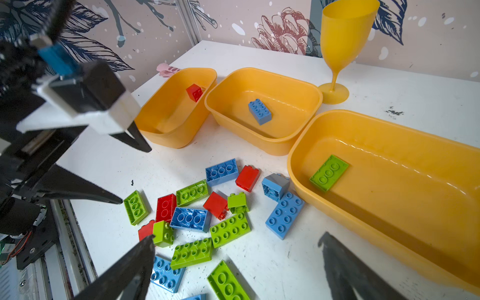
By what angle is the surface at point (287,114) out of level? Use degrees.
1
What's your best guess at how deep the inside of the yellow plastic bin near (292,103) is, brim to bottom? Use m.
0.062
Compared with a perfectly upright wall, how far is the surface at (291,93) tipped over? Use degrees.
9
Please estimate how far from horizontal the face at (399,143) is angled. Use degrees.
84
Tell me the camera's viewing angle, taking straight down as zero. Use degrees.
38
